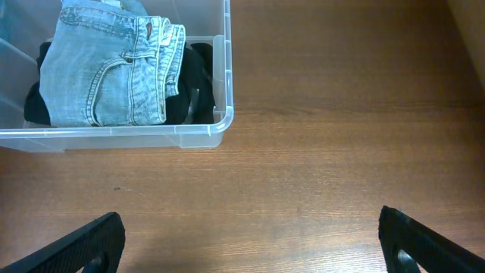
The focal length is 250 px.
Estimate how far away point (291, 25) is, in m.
0.55
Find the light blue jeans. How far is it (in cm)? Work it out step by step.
Position in the image: (110, 69)
Edges: (42, 63), (180, 63)
Size in pixels = 180 - 42 = 138 px
Real size: about 19.9 cm
Depth = focal length * real size / size in pixels = 250 * 19.9 / 138 = 36.1 cm
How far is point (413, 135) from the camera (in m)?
0.47
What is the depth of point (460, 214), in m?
0.42
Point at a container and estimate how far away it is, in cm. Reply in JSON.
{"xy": [29, 16], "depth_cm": 44.0}
